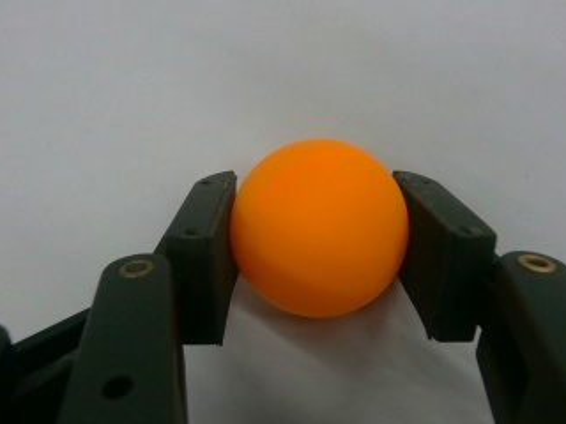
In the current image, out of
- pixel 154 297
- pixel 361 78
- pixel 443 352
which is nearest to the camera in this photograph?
pixel 154 297

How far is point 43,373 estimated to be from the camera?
0.207ft

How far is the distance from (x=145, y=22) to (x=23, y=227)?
0.257ft

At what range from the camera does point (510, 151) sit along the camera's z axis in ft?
0.382

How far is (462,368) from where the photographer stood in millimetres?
98

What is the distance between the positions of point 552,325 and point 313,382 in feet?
0.194

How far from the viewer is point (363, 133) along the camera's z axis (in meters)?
0.119

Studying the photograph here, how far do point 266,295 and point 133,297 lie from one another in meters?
0.028

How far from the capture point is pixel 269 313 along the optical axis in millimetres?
104

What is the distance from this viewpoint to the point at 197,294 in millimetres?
76

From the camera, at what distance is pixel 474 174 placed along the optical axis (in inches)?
4.51

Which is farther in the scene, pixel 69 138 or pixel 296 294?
pixel 69 138

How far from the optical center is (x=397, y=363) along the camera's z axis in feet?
0.325

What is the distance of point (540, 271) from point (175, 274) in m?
0.068

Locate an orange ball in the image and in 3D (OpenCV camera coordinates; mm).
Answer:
(319, 223), at (7, 2, 76)

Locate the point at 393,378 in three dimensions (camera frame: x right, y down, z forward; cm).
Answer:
(2.8, 4.3, 9.8)

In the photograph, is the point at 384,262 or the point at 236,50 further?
the point at 236,50

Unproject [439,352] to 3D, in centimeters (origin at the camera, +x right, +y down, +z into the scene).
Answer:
(4.1, 3.7, 10.0)
